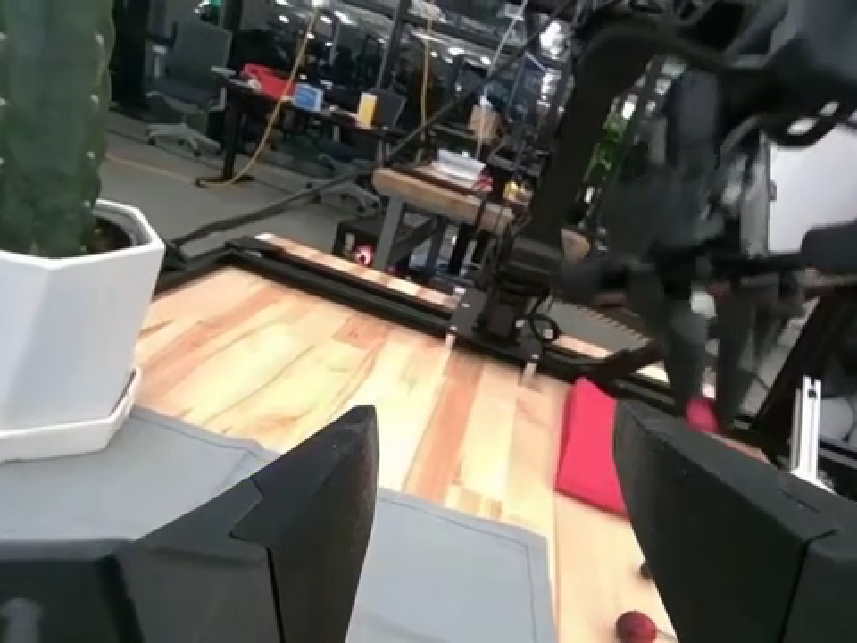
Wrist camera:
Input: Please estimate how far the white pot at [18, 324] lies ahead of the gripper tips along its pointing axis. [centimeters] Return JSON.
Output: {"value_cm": 19.4}
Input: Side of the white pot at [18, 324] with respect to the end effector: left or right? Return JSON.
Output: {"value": "left"}
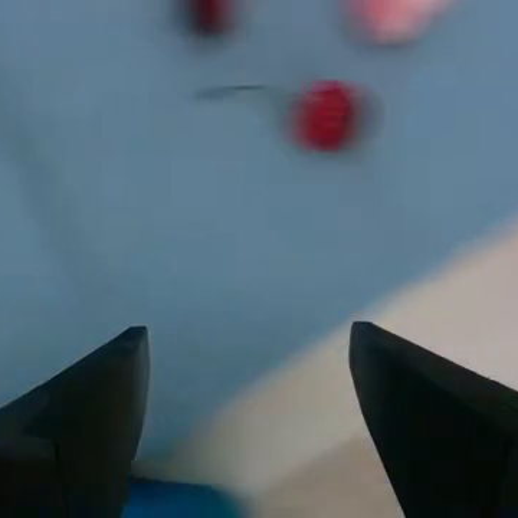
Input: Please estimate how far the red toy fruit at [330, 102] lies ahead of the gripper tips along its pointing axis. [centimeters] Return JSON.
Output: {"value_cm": 7.9}
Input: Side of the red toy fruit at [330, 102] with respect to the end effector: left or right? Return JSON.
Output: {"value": "right"}
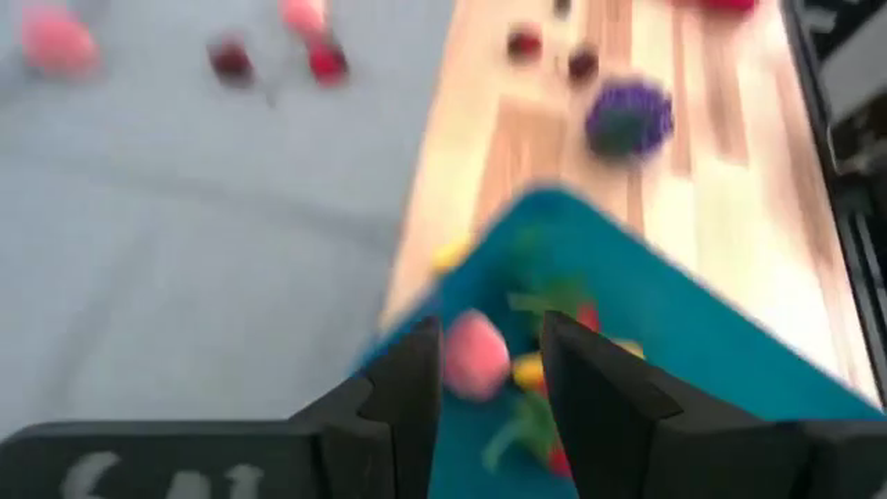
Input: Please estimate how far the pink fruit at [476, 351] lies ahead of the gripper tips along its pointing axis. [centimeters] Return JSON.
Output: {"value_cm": 7.0}
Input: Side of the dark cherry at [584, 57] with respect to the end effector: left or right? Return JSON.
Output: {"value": "right"}
